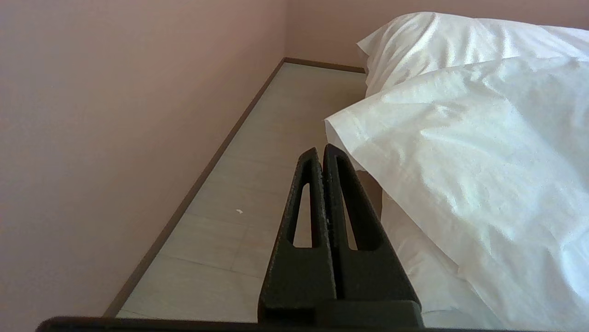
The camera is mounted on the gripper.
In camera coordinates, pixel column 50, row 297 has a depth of 65.6 cm.
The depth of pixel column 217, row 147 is 142.6 cm.
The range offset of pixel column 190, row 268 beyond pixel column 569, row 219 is 62.7 cm.
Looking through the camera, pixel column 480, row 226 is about 38.6 cm away.
